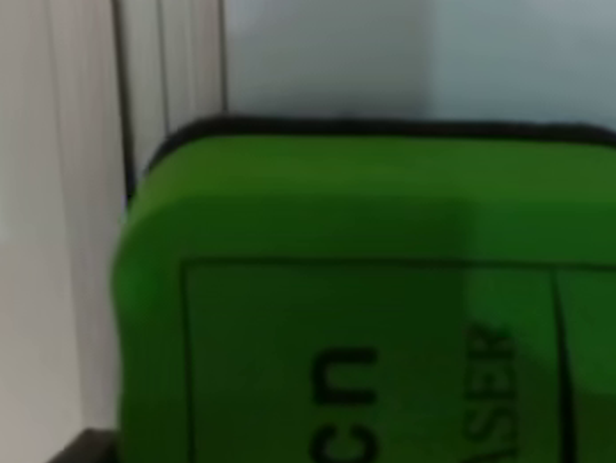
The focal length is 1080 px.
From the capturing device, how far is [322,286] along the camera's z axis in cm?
10.0

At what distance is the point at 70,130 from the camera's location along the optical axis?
0.423ft

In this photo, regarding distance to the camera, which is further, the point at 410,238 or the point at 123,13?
the point at 123,13

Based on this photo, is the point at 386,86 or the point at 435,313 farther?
the point at 386,86

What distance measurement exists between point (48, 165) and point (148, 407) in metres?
0.04

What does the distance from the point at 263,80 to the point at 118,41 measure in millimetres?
17

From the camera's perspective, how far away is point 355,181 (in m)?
0.10

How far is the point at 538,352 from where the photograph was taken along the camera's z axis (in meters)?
0.10

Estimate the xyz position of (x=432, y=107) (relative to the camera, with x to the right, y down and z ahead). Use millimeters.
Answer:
(15, -15, 126)

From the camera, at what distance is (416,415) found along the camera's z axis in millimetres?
105

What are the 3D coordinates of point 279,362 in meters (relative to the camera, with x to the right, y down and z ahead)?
(-0.003, 0.012, 0.102)

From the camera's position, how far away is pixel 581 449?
0.349 feet

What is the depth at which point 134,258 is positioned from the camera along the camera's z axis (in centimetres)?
10.0

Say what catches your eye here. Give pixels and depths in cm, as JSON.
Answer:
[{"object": "eraser", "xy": [421, 355], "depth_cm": 10.3}]

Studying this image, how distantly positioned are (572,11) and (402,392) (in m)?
0.05

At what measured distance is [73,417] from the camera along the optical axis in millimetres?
150

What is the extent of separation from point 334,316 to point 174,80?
0.131 feet
